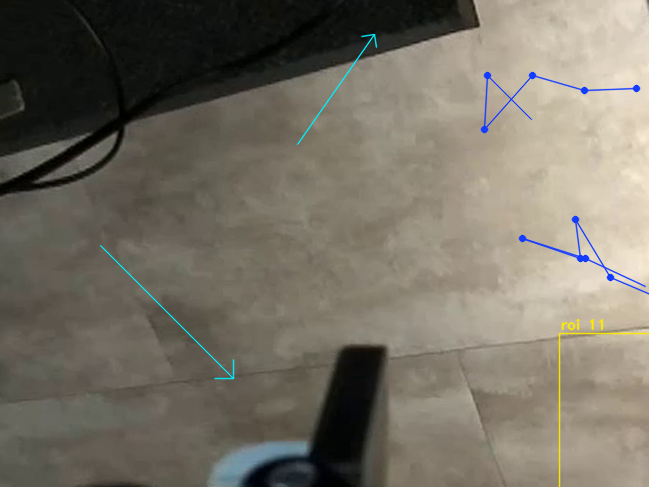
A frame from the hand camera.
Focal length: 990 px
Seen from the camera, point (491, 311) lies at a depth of 117.2 centimeters.
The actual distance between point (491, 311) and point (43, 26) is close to 63.9 centimeters.
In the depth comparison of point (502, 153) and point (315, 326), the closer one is point (502, 153).
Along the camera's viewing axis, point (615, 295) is 108.6 centimeters out.
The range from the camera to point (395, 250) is 119.9 centimeters.
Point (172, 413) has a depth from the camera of 150.0 centimeters.
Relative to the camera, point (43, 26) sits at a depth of 126.7 centimeters.
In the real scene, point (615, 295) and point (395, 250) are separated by 27.1 centimeters, point to point.
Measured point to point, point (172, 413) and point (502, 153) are 68.7 centimeters apart.
